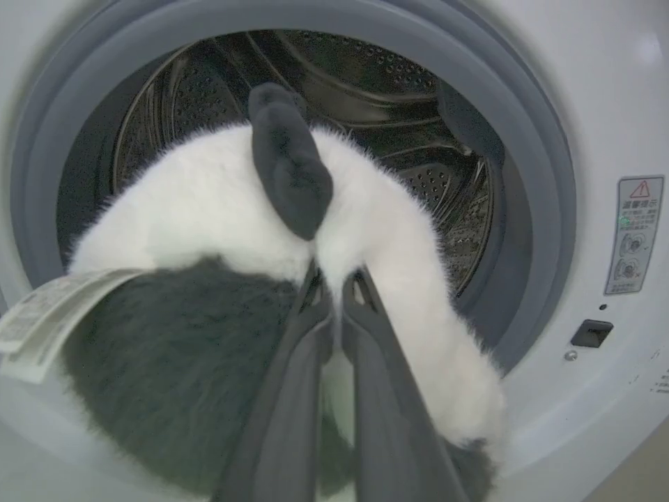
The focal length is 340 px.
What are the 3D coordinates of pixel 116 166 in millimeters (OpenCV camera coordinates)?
(-163, -62, 252)

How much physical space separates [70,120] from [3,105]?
0.116 feet

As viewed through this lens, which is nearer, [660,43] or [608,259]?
[660,43]

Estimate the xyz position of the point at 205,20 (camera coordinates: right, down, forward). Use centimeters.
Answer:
(-5.5, -9.8, 14.2)

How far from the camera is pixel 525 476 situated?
0.28 meters

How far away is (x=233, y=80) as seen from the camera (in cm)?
50.3

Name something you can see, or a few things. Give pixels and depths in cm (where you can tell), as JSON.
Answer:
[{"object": "plush", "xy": [209, 210]}, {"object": "steel drum", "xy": [390, 90], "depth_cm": 50.6}]

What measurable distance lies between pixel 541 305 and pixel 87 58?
0.28m

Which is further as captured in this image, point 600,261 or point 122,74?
point 600,261

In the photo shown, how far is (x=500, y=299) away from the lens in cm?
24.1

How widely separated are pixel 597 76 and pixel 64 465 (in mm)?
453

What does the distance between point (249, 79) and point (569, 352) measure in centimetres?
51.6

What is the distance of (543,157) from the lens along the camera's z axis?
167 mm

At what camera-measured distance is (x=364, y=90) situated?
0.50 meters

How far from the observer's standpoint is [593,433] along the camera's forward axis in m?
0.26

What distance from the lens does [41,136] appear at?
0.545ft

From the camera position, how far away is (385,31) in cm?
14.3

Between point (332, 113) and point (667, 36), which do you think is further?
point (332, 113)
